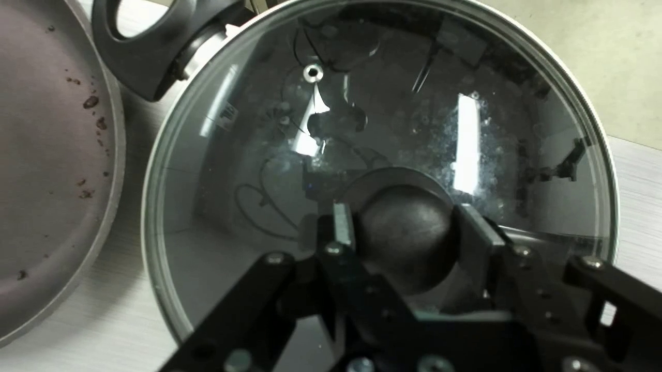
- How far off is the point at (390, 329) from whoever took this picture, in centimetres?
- 8.4 centimetres
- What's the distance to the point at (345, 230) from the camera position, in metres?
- 0.141 metres
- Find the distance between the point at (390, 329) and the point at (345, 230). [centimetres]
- 5.9 centimetres
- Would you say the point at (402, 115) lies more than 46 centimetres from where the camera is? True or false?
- false
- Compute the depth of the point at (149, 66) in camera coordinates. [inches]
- 8.2 inches
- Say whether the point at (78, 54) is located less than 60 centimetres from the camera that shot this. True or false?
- true
